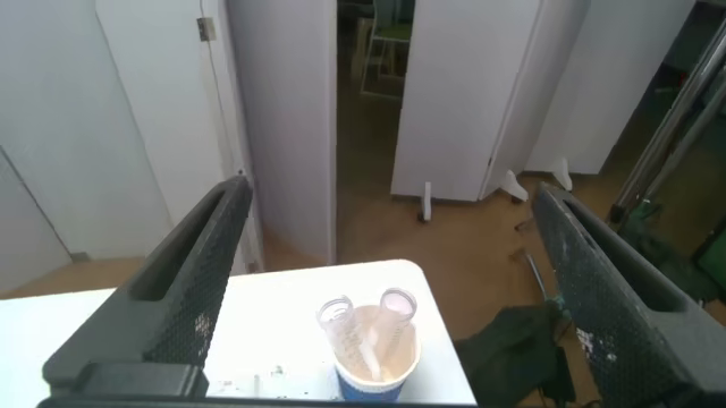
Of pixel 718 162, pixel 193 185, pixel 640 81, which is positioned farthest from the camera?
pixel 718 162

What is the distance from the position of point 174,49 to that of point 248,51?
19.8 centimetres

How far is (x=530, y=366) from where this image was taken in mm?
1016

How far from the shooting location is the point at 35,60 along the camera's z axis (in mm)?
950

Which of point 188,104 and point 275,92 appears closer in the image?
point 188,104

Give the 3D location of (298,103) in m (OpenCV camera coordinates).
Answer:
(-0.171, -0.292, 1.023)

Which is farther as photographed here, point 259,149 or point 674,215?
point 674,215

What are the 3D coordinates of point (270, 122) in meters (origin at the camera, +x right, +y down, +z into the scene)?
(-0.262, -0.251, 1.075)

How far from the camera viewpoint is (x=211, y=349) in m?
0.391

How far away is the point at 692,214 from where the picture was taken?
5.565 ft

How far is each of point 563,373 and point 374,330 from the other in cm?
98.6

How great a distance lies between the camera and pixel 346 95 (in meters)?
2.465

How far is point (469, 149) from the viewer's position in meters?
1.500

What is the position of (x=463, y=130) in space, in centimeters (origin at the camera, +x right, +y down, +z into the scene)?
(40.6, -30.7, 145.1)

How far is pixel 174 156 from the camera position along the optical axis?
107.5cm

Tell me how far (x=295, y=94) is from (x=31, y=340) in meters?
0.787

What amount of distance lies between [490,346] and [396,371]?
85.8 centimetres

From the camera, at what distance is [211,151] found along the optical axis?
941 mm

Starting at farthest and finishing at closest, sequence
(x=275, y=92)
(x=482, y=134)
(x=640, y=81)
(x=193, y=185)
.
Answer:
(x=640, y=81) → (x=482, y=134) → (x=193, y=185) → (x=275, y=92)

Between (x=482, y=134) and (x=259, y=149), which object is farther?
(x=482, y=134)

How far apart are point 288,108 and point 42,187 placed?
0.874 meters

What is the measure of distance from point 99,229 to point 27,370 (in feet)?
3.672

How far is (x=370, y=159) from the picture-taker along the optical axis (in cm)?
194.0
